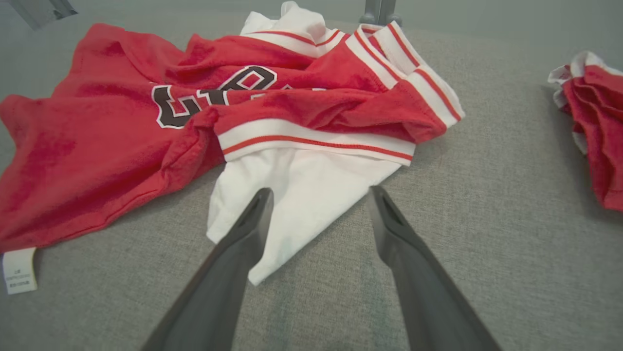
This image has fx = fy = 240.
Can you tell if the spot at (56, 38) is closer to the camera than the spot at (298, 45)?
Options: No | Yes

No

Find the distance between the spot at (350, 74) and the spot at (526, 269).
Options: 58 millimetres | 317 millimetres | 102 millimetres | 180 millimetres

180 millimetres

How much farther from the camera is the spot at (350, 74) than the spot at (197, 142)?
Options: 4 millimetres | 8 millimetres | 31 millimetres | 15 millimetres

31 millimetres

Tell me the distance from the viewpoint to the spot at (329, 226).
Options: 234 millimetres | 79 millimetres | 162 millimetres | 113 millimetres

162 millimetres

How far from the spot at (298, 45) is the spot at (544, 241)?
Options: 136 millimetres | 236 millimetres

236 millimetres

